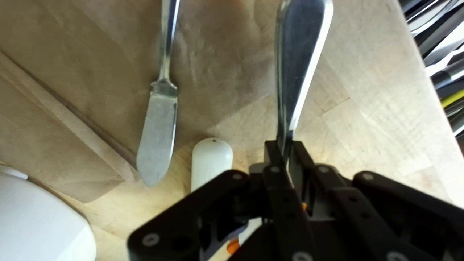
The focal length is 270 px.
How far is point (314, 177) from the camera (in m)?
0.124
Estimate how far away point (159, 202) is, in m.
0.236
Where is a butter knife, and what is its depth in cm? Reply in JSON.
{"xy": [157, 134], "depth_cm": 17.9}
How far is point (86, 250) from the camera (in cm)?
25.1
